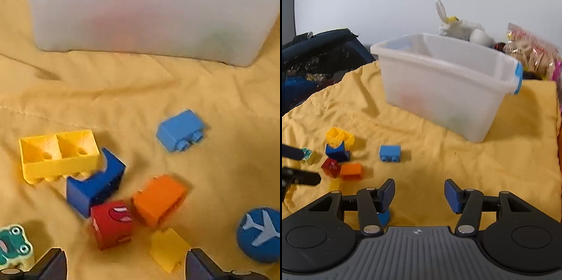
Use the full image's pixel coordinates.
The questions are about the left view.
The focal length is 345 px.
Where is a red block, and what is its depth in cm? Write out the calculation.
Location: (112, 225)
Edge pixels: (106, 202), (120, 242)
Apparent span = √((120 − 106)² + (242 − 202)²) = 42 px
Physical span ≈ 2.4 cm
Distance = focal length × physical span / apparent span = 345 × 2.4 / 42 = 19.7 cm
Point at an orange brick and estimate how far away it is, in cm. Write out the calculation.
Location: (159, 198)
Edge pixels: (147, 185), (172, 212)
Apparent span = √((172 − 147)² + (212 − 185)²) = 37 px
Physical span ≈ 2.2 cm
Distance = focal length × physical span / apparent span = 345 × 2.2 / 37 = 20.5 cm
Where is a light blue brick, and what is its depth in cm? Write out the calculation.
Location: (180, 130)
Edge pixels: (173, 116), (189, 146)
Apparent span = √((189 − 173)² + (146 − 116)²) = 34 px
Physical span ≈ 2.4 cm
Distance = focal length × physical span / apparent span = 345 × 2.4 / 34 = 24.4 cm
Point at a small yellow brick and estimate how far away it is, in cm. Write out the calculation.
Location: (169, 249)
Edge pixels: (154, 261), (180, 235)
Apparent span = √((180 − 154)² + (261 − 235)²) = 37 px
Physical span ≈ 1.9 cm
Distance = focal length × physical span / apparent span = 345 × 1.9 / 37 = 17.7 cm
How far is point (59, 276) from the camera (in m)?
0.124
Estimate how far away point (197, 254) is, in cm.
12.5
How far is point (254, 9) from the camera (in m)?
0.268
